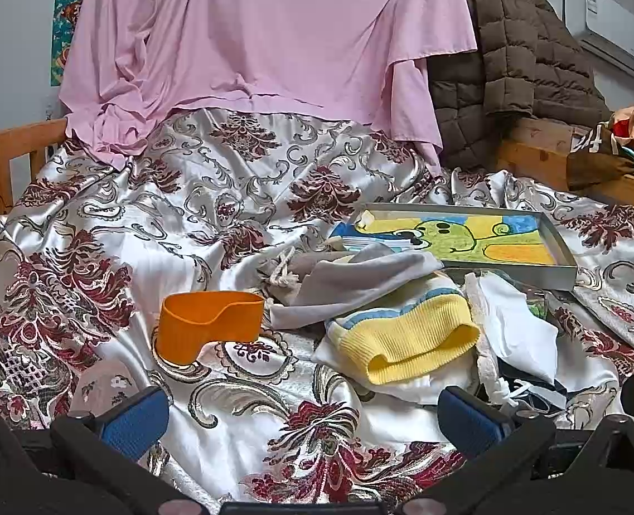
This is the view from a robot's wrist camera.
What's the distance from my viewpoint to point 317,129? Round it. 100 cm.
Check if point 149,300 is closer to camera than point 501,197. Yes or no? Yes.
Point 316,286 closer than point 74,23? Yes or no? Yes.
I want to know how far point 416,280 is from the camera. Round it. 32 cm.
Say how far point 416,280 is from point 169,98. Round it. 108 cm.
